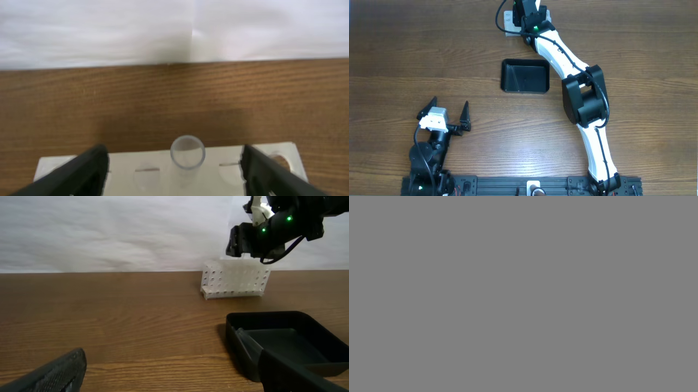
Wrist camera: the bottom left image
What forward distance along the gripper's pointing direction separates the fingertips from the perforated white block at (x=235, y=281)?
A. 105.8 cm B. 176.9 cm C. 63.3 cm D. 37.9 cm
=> D
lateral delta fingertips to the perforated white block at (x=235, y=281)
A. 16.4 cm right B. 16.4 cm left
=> A
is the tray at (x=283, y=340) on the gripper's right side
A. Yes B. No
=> A
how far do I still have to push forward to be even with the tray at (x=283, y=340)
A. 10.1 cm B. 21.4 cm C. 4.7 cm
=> B
